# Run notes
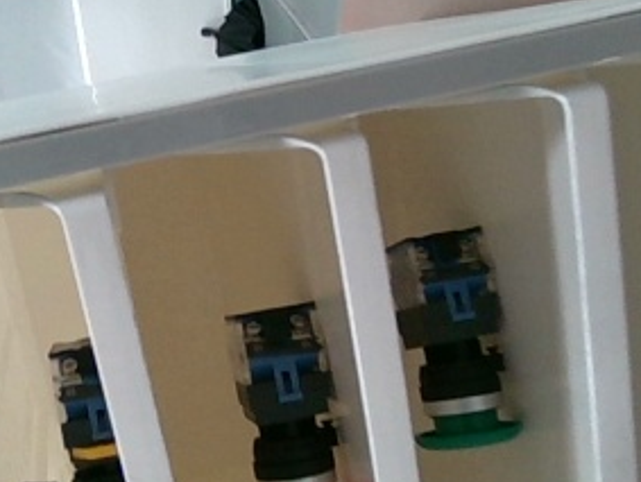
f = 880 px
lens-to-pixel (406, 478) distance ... 25.1 cm
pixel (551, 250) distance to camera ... 27.5 cm
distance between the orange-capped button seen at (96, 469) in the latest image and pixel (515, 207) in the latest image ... 17.0 cm
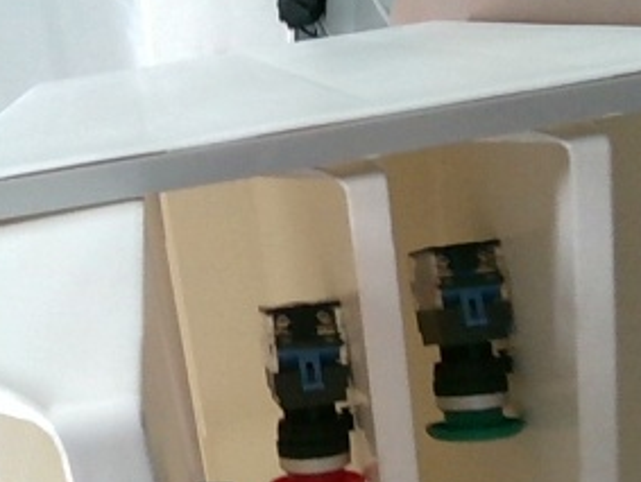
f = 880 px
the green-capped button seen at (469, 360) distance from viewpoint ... 35.9 cm
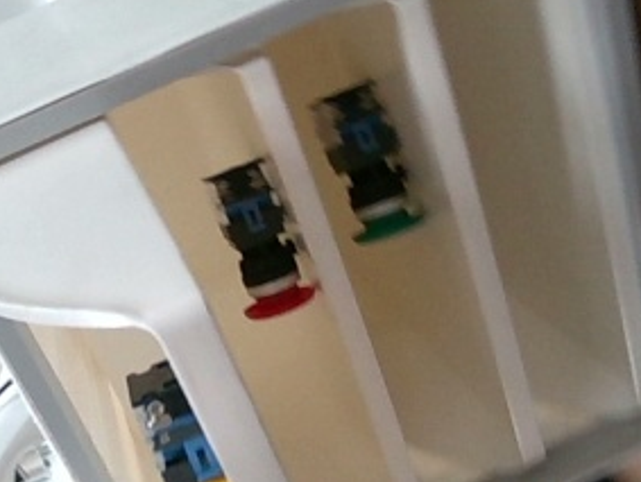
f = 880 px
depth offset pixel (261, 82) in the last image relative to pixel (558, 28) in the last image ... -5.3 cm
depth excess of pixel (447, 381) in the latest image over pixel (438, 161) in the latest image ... 10.0 cm
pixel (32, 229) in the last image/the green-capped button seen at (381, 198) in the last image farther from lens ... the green-capped button seen at (381, 198) in the last image
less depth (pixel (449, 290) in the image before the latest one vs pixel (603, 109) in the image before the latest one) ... pixel (603, 109) in the image before the latest one
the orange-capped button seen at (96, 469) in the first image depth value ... 30.7 cm
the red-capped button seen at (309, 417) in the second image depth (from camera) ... 35.0 cm
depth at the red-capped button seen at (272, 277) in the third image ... 44.1 cm
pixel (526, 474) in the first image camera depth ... 32.8 cm
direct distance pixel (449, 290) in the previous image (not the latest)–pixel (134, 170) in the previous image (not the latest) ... 16.2 cm
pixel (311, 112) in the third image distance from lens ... 44.6 cm
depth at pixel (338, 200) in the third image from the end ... 22.5 cm
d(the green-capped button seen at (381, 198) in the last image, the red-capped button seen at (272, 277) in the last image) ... 6.8 cm
